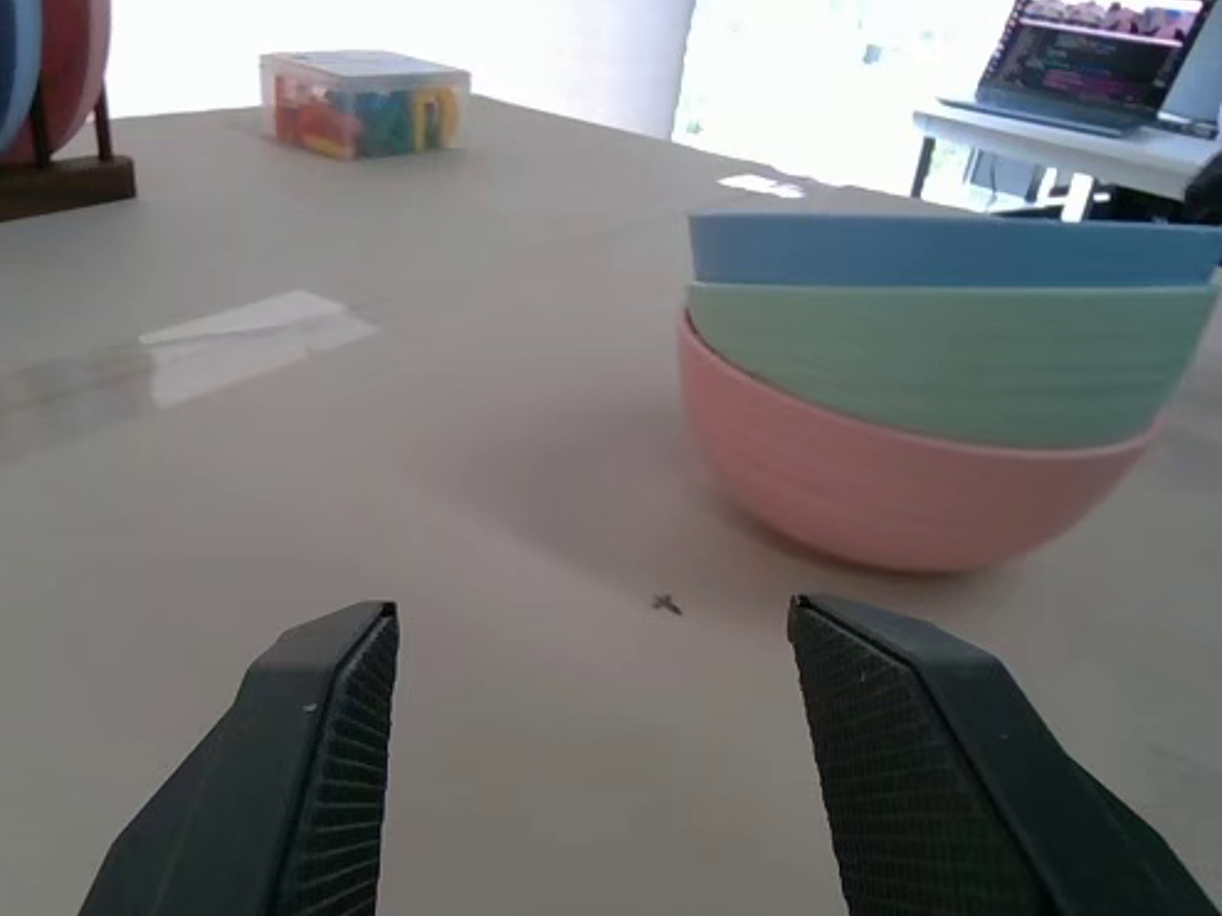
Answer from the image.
length estimate for the green bowl at <1020, 369> - 106mm.
the green bowl at <1020, 369> breadth - 36mm.
estimated depth of the green bowl at <1020, 369> - 226mm.
